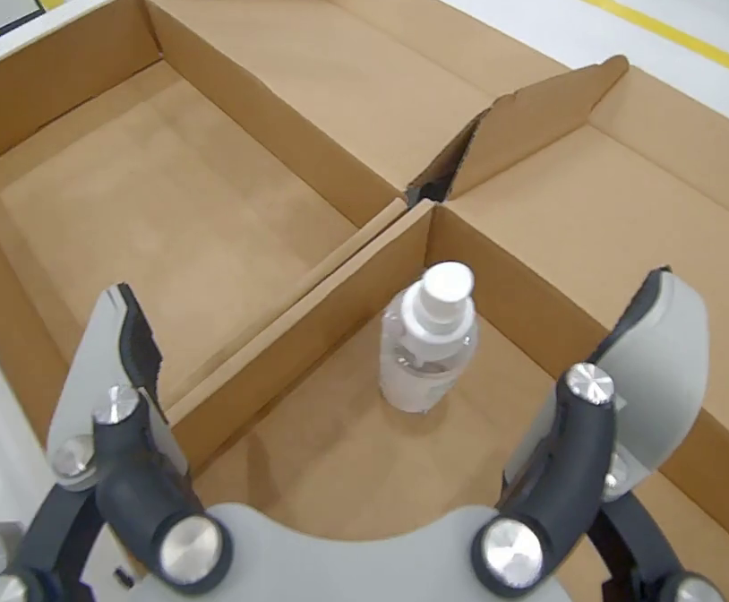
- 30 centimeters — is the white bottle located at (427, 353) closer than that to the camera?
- Yes
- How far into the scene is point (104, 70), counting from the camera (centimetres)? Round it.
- Approx. 35 centimeters
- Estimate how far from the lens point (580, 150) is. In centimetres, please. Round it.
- Approx. 30 centimeters
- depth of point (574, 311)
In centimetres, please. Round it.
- Approx. 21 centimeters
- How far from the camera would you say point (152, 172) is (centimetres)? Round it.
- Approx. 33 centimeters
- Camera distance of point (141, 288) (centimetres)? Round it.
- Approx. 29 centimeters
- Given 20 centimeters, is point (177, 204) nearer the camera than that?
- No
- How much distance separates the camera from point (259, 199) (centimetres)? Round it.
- Approx. 31 centimeters
